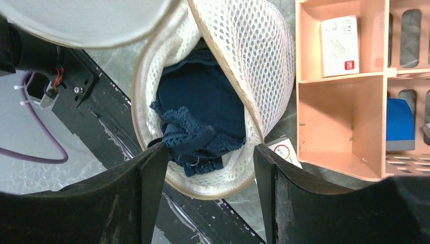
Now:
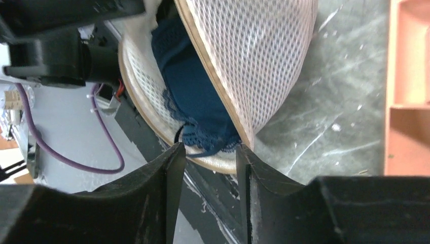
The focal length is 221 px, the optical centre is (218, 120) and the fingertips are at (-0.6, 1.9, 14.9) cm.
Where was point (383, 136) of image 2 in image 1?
[296, 108]
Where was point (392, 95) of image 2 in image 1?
[299, 75]
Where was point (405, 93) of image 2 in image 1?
[308, 72]
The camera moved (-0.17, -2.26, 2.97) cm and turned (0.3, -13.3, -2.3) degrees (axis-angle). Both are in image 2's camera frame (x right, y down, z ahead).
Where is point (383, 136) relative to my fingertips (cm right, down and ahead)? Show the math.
In image 1: (296, 108)
Lens distortion: small
Without the rotation = (296, 108) rotated by (-0.3, 13.3, 2.3) degrees = (361, 112)
Shift in y = 112 - 136 = -24 px
Pixels from centre = 112 - 120 = -8 px
Depth = (focal length × move down - pixels from centre × move ahead) / shift = (221 × (-2.26) - (-8) × 2.97) / (-24) = (-499.46 - (-23.76)) / (-24) = -475.7 / (-24) = 19.8 cm
Right of the camera = (x - centre x) × depth / focal length = (383 - 218) × 19.8 / 221 = 14.8 cm
Down from the camera = (y - centre y) × depth / focal length = (136 - 120) × 19.8 / 221 = 1.4 cm
From the fingertips = (right, down, depth) - fingertips = (14.8, 1.4, 19.8) - (-0.6, 1.9, 14.9) = (15.4, -0.5, 4.9) cm
Would the fingertips close on that exact spot? no
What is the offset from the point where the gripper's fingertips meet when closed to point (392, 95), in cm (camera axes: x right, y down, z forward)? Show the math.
In image 1: (299, 75)
Lens distortion: small, but the parallax is too slight for a reliable depth
Depth ≈ 17.0 cm
Right of the camera = (x - centre x) × depth / focal length = (392 - 218) × 17.0 / 221 = 13.4 cm
Down from the camera = (y - centre y) × depth / focal length = (95 - 120) × 17.0 / 221 = -1.9 cm
From the fingertips = (right, down, depth) - fingertips = (13.4, -1.9, 17.0) - (-0.6, 1.9, 14.9) = (14.0, -3.8, 2.1) cm
Would the fingertips close on that exact spot? no
